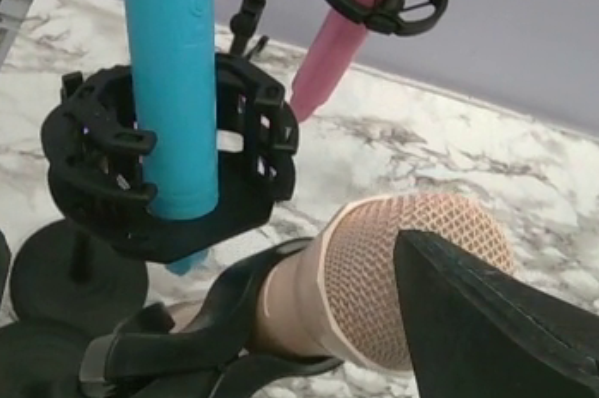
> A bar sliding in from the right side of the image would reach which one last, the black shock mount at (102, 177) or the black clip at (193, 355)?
the black shock mount
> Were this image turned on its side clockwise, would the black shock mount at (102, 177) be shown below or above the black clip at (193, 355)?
above
